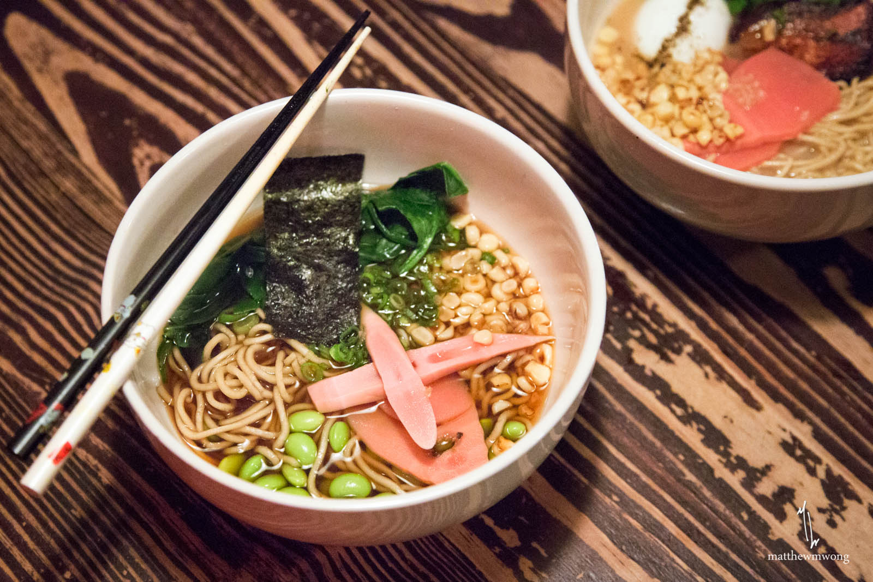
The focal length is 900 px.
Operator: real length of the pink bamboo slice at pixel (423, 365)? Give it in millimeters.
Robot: 99 mm
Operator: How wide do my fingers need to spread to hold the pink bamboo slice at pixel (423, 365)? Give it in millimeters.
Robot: 14 mm
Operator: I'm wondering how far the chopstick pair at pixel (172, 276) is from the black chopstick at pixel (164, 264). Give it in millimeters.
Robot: 5 mm
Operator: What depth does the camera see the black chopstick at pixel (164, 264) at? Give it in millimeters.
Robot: 302 mm
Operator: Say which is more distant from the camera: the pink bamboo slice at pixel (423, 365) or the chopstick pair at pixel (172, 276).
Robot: the pink bamboo slice
